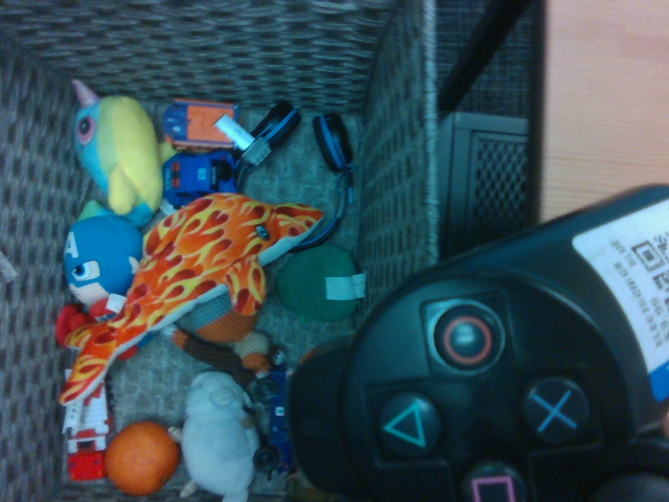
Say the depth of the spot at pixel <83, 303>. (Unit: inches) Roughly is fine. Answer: That's 27 inches.
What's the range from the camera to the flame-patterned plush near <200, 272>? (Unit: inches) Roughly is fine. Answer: I'd estimate 26 inches.
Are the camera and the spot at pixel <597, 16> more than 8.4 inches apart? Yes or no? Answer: yes
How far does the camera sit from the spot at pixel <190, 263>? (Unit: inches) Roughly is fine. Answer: Maybe 26 inches.
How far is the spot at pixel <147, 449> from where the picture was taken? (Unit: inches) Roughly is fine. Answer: 27 inches, roughly.
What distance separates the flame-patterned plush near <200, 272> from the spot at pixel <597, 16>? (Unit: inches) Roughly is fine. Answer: It's about 18 inches.
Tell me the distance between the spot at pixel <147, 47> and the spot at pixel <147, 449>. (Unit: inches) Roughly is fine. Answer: 17 inches
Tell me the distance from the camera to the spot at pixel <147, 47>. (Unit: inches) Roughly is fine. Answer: It's roughly 24 inches from the lens.
